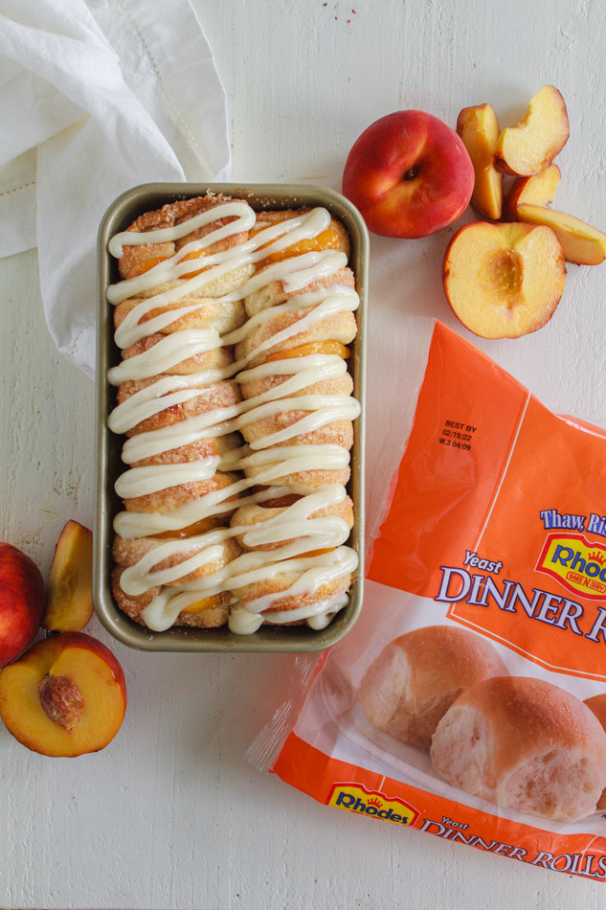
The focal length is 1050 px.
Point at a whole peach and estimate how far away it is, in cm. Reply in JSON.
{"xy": [409, 174], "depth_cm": 60.2}
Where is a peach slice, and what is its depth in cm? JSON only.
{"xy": [504, 278], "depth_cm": 62.1}
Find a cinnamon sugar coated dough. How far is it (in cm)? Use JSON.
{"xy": [234, 416], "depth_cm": 54.7}
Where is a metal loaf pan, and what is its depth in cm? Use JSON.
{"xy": [112, 443], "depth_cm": 55.4}
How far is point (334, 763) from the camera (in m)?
0.597
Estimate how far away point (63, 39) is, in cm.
58.7
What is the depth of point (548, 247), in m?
0.618
